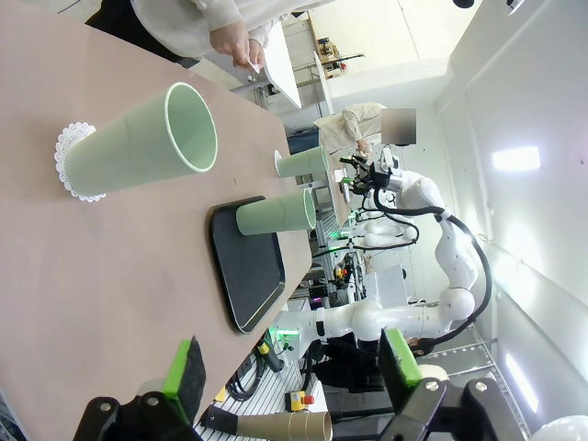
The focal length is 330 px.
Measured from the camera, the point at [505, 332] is 341 cm away.
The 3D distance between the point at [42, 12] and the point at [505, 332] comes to 461 cm.
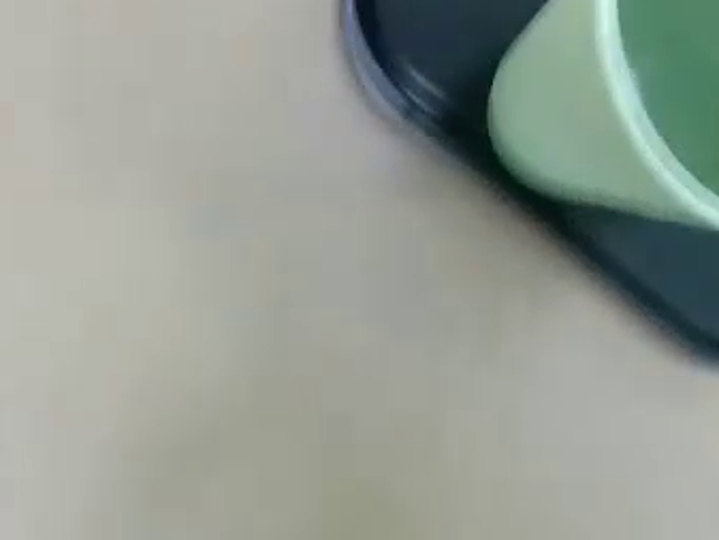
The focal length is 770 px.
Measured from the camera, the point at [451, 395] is 32 cm away.
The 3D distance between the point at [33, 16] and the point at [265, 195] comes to 13 cm.
